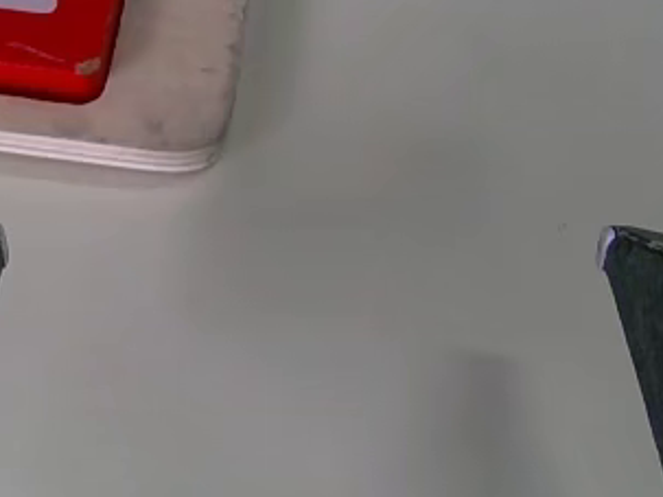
Q1. What's the depth of the spot at (x=228, y=393) in this frame? No need to be exact. Write numbers in words.
A1. eleven centimetres

Q2. What distance is the spot at (x=5, y=97) from the camera at? No need to be exact. Write numbers in words.
A2. eleven centimetres

Q3. From the viewpoint of this shot, is the spot at (x=419, y=110) under 30 centimetres away?
A3. yes

Q4. What depth does the camera see the spot at (x=265, y=463) at? No need to be exact. Write numbers in words.
A4. eleven centimetres

